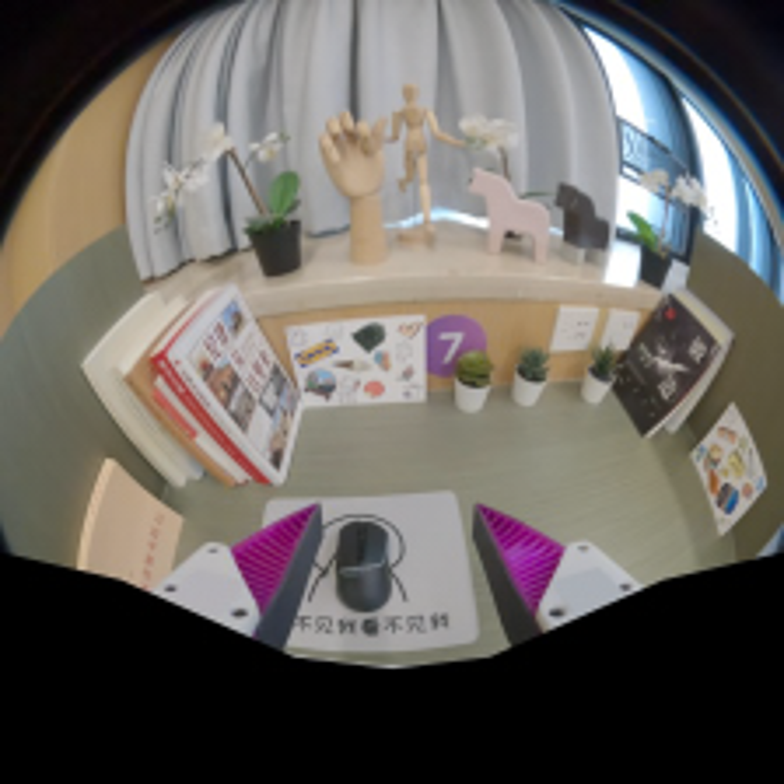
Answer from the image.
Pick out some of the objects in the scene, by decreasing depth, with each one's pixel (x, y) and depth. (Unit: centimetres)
1. sticker sheet: [355, 362], 46.7 cm
2. small potted succulent: [600, 376], 45.6 cm
3. small potted succulent: [530, 372], 45.2 cm
4. small potted succulent: [474, 372], 44.5 cm
5. white wall socket: [575, 327], 44.1 cm
6. white wall socket: [621, 323], 43.7 cm
7. pink horse figurine: [505, 208], 39.8 cm
8. white orchid in pot: [274, 236], 38.0 cm
9. wooden hand model: [355, 155], 32.2 cm
10. book: [218, 362], 31.5 cm
11. black computer mouse: [362, 547], 29.9 cm
12. white mouse pad: [435, 600], 27.6 cm

